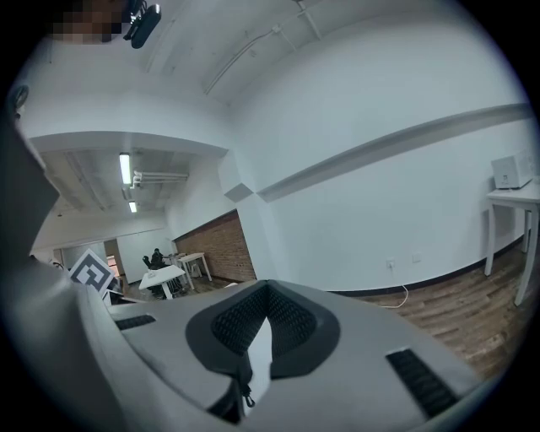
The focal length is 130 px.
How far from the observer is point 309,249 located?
128.9cm

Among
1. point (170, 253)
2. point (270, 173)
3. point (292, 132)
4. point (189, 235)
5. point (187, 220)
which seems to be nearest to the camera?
point (292, 132)

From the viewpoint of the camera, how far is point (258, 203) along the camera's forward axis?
1421mm

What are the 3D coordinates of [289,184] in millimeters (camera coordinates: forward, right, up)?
(1330, 206, 314)

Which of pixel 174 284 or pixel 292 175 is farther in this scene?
pixel 174 284

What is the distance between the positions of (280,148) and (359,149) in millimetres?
718

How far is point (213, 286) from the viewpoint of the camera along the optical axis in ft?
7.229

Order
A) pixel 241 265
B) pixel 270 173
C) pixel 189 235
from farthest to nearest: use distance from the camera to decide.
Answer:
1. pixel 189 235
2. pixel 241 265
3. pixel 270 173

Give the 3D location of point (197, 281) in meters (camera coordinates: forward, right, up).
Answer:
(2.539, -1.692, -1.578)

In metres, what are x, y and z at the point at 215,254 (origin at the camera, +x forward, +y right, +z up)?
(2.379, -1.099, -0.815)

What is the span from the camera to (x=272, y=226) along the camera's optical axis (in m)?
1.482

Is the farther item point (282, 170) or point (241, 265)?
point (241, 265)

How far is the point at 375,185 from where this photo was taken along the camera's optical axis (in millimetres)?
882

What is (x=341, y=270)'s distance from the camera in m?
1.113

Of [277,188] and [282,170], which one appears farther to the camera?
[277,188]

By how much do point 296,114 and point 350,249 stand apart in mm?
1375

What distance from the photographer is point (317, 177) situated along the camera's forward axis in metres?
1.164

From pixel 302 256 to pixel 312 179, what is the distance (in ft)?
2.720

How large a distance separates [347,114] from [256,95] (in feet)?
3.539

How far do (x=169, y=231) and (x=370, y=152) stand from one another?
5.471 metres

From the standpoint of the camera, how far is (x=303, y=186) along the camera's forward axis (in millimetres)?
1256

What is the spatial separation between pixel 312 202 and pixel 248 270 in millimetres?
1430

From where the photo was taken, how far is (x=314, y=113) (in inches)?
37.09
